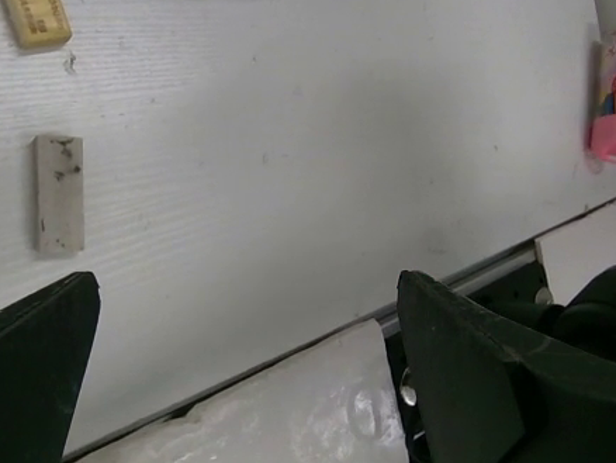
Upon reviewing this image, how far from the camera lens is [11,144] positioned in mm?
242

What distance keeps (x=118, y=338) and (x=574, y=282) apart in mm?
435

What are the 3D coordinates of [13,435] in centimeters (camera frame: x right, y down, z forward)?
(-5.4, 3.7, 9.7)

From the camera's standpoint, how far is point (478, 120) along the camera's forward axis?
0.46 m

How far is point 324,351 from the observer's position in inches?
13.72

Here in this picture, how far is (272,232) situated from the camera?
330 millimetres

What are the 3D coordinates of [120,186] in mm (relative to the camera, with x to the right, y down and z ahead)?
(-96, -23, 273)

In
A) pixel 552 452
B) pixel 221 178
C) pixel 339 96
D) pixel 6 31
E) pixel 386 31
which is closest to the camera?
pixel 552 452

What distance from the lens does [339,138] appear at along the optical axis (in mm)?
367

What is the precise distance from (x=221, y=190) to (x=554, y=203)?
35.3 cm

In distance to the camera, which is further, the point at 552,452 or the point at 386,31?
the point at 386,31

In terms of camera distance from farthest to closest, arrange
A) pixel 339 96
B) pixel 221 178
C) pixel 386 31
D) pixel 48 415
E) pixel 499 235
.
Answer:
pixel 499 235 → pixel 386 31 → pixel 339 96 → pixel 221 178 → pixel 48 415

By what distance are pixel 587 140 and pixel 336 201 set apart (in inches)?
13.50

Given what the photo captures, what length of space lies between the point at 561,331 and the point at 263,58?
24.3 cm

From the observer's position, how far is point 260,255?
0.33 meters

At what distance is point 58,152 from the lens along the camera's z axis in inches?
9.62

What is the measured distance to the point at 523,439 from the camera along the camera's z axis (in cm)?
8.0

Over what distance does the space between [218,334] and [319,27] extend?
0.21m

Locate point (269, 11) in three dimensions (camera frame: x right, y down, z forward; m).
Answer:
(-0.024, -0.135, 0.335)

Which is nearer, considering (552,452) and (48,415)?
(552,452)

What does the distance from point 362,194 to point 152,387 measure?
18.5 centimetres

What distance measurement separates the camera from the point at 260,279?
0.32 m
